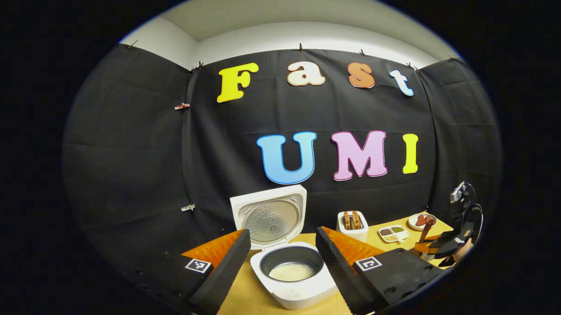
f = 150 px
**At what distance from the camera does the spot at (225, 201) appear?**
roughly 85.0 cm

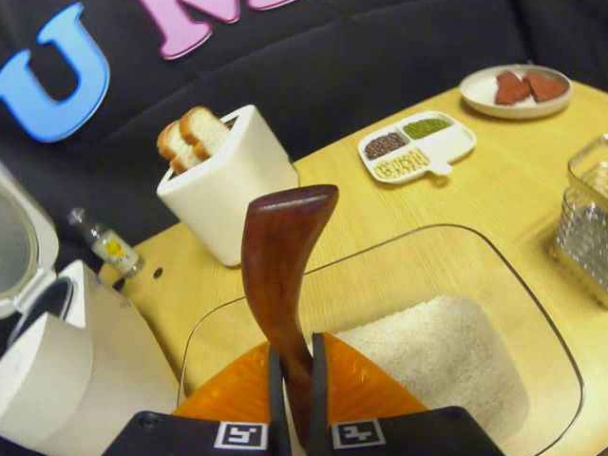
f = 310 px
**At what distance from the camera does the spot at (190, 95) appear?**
roughly 53.7 cm

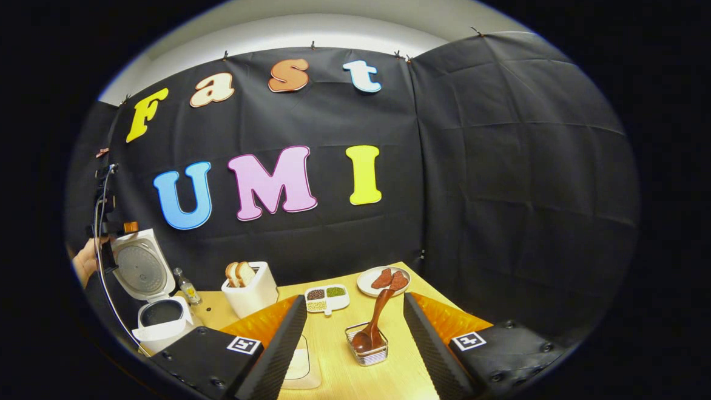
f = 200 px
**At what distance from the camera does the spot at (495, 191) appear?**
roughly 67.0 cm

